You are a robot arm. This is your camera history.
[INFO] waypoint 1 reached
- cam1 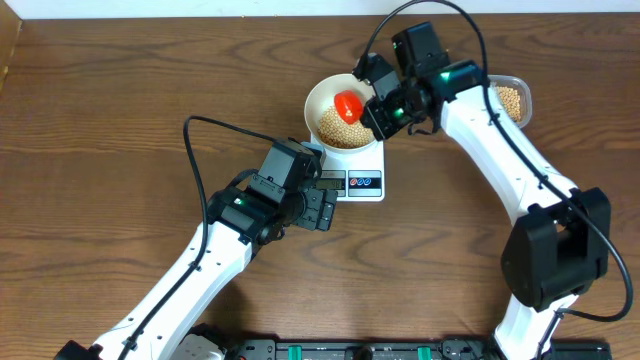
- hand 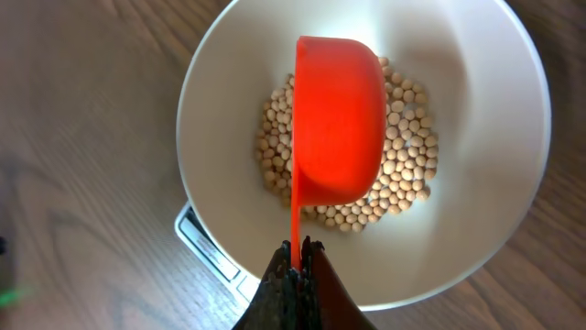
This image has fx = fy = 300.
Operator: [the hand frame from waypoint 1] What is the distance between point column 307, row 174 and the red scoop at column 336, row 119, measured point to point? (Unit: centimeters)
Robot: 1.9
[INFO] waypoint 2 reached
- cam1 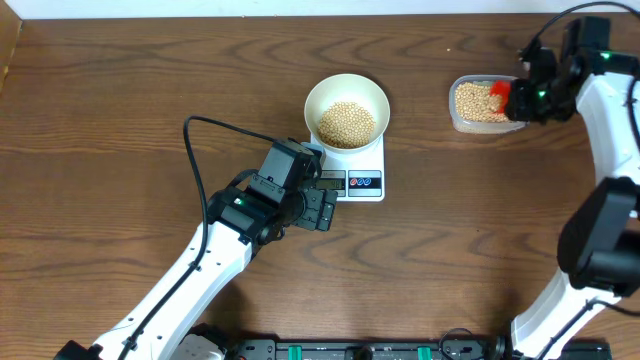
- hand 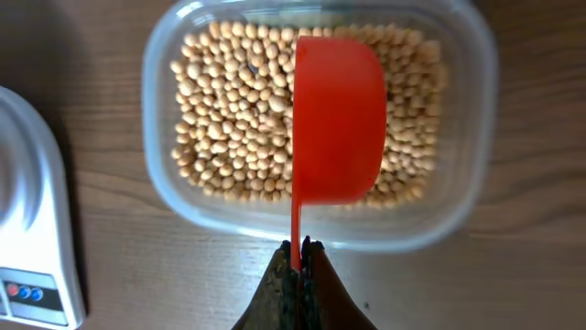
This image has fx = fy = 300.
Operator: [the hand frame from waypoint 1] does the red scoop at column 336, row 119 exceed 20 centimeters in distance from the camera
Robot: No.
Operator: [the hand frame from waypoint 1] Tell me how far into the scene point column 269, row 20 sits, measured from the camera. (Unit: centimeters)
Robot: 16.8
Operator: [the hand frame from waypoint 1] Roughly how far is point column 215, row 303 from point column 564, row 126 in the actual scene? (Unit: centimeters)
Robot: 29.9
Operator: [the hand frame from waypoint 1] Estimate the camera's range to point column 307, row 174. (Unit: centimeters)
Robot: 9.3
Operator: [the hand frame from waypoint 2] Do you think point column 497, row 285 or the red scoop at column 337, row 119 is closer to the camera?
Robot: red scoop at column 337, row 119
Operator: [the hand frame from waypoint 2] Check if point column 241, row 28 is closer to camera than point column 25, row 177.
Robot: Yes.
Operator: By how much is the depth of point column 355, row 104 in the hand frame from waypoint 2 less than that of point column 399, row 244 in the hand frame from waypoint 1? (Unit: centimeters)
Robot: 7.0
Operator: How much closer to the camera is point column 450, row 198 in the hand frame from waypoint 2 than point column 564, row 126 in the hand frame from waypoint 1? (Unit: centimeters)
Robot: 6.5
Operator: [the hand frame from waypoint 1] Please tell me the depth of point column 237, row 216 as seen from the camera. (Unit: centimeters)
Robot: 17.2
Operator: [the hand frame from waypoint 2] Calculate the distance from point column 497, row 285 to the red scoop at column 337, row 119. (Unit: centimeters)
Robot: 18.3
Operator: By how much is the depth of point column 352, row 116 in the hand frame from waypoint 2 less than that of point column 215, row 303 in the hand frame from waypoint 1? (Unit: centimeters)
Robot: 17.1
